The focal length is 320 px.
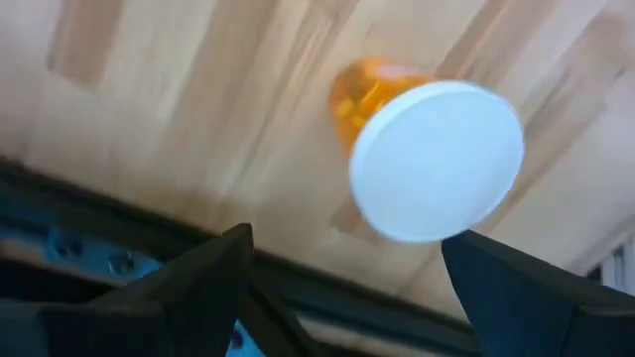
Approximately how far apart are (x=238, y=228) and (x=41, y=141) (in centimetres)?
9.3

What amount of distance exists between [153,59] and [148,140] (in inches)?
1.29

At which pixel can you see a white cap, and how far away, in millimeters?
(438,160), 79 millimeters

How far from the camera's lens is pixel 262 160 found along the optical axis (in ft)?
0.467

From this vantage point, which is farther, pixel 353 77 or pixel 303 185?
pixel 303 185

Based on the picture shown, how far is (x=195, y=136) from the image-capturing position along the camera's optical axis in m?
0.133

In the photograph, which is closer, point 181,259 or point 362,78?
point 181,259

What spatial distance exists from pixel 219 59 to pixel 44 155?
0.083m

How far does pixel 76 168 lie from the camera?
13.3 cm

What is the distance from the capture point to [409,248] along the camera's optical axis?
0.182 metres

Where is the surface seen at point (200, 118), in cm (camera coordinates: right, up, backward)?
(-4.8, 2.5, -13.0)

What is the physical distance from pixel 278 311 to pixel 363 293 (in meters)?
0.071

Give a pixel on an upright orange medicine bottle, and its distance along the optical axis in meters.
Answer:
(363, 91), 0.113 meters

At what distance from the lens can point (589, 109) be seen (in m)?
0.151

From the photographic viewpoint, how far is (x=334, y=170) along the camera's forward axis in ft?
0.492

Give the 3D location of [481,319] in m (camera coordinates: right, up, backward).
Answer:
(0.043, -0.037, -0.085)

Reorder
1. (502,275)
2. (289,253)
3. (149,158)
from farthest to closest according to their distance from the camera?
1. (289,253)
2. (149,158)
3. (502,275)

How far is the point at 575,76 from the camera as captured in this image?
0.465 ft

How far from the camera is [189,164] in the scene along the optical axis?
0.455ft
